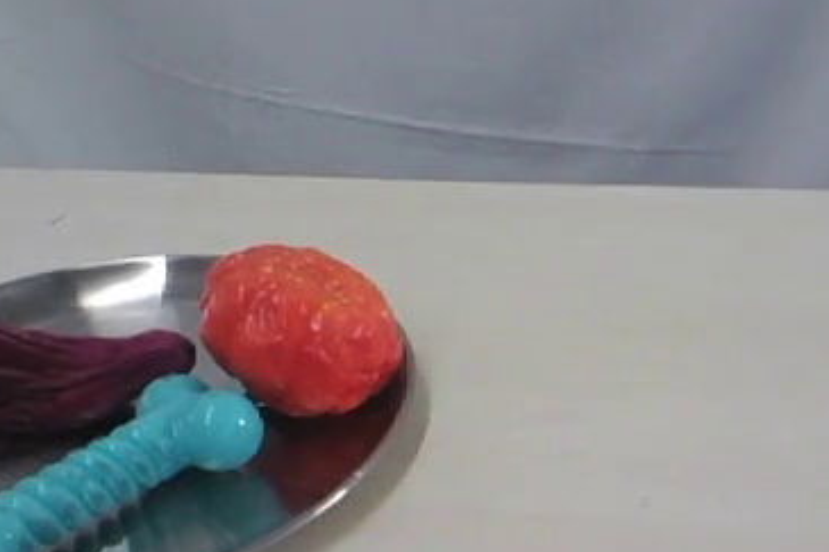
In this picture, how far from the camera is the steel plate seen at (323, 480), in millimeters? Approx. 438 millimeters
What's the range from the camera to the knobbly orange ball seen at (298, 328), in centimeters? Approx. 46.3 centimeters
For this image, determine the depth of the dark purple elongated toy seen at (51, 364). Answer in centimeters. Approx. 46.1 centimeters
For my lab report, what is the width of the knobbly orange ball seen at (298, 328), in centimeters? Approx. 8.4 centimeters
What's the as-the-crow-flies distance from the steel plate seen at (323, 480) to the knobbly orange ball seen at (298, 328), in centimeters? Approx. 6.8 centimeters
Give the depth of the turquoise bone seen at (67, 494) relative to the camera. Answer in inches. Approx. 16.0 inches
